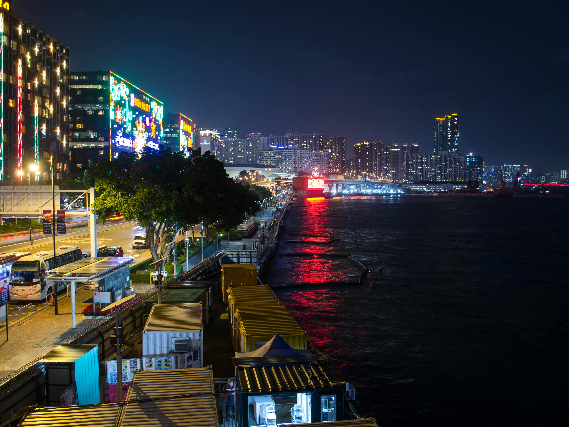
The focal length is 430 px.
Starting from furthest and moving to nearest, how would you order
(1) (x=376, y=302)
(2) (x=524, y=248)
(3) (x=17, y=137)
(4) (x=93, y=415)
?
(3) (x=17, y=137) → (2) (x=524, y=248) → (1) (x=376, y=302) → (4) (x=93, y=415)

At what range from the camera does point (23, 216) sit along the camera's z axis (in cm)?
2490

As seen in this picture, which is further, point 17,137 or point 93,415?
point 17,137

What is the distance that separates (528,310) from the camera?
30.2 m

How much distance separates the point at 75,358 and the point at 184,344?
3.24 meters

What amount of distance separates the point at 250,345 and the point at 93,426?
7637 mm

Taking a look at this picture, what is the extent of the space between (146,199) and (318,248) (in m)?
34.3

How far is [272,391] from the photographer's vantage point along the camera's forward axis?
10.2 m

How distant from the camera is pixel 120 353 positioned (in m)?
10.2

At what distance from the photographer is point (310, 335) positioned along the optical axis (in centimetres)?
2532

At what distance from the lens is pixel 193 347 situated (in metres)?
14.8

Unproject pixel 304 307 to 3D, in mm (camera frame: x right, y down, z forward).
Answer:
(1433, 6666, 30955)

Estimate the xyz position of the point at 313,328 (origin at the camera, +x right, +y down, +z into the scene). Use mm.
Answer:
(1787, 6969, 26398)

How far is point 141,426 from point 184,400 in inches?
44.5

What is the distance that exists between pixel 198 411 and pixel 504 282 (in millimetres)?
37430

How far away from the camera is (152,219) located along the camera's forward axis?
27.2 meters

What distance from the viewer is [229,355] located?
1807 cm

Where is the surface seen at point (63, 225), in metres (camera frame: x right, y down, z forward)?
(-12.81, 0.66, 26.19)

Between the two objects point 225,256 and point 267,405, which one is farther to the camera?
point 225,256

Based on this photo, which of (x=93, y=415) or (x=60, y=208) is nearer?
(x=93, y=415)

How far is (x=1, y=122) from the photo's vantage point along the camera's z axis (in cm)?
7216

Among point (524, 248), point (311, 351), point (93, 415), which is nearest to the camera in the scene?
point (93, 415)

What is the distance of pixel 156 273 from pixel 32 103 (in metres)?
70.0
